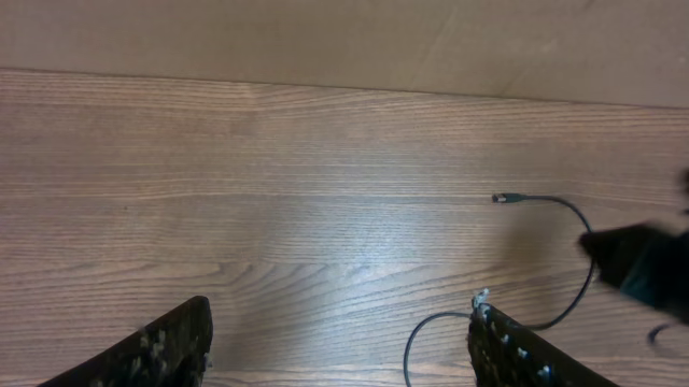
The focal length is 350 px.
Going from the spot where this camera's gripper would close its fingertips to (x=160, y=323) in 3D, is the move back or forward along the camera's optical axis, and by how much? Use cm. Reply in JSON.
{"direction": "back", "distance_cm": 2.0}

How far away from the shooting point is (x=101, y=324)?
1.317 ft

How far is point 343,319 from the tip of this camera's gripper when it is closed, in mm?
361

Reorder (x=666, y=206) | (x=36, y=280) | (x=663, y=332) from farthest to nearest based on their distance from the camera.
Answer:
(x=666, y=206)
(x=663, y=332)
(x=36, y=280)

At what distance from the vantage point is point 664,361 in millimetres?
467

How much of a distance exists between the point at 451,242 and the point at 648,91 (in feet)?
1.298

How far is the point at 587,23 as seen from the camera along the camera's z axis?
397 millimetres

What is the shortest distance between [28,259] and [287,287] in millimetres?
307

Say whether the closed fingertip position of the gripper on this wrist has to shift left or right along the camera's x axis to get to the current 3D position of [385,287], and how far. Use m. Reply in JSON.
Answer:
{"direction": "right", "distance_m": 0.053}

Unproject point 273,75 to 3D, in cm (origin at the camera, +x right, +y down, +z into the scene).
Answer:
(-10.0, -16.5, 48.7)

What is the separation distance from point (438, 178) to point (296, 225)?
20.9cm

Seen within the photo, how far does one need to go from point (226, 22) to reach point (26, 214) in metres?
0.338

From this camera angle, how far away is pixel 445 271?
46.4 centimetres

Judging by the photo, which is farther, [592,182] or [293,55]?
[592,182]

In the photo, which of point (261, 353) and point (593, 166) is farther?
point (593, 166)

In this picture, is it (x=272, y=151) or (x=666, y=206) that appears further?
(x=666, y=206)

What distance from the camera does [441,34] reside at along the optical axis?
1.358 ft

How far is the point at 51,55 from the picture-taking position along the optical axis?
0.443 meters

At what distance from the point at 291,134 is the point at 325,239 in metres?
0.153

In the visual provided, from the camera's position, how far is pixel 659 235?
280 mm

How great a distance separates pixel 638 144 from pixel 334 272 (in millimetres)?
525

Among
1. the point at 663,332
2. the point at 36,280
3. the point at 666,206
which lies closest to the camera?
the point at 36,280

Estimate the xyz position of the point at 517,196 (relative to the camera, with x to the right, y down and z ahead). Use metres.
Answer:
(0.248, 0.003, 0.504)

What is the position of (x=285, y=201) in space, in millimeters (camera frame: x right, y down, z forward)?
(-79, 10, 464)

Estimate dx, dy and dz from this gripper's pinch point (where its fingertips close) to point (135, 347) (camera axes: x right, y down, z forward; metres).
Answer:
(-0.038, -0.005, -0.031)

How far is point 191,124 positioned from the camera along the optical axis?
1.562ft

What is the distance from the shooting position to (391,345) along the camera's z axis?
17.05 inches
